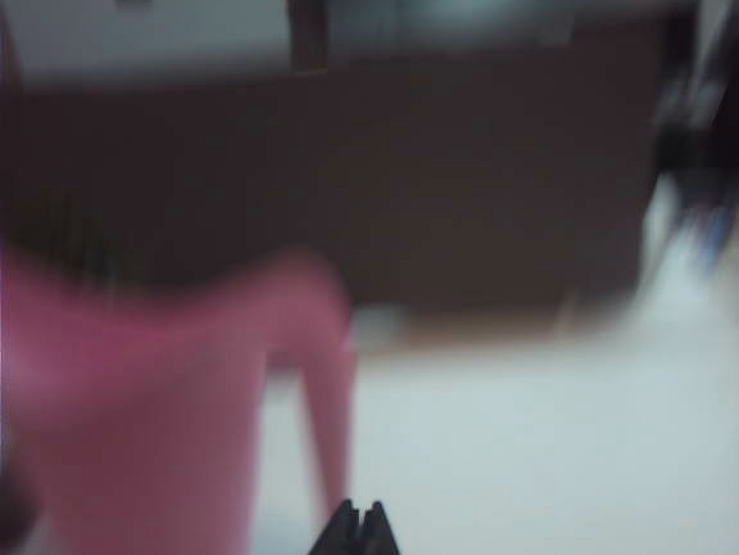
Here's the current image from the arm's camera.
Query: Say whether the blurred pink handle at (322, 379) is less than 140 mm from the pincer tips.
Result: no
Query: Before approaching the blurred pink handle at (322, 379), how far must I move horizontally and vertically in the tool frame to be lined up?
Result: left 49 mm / down 131 mm
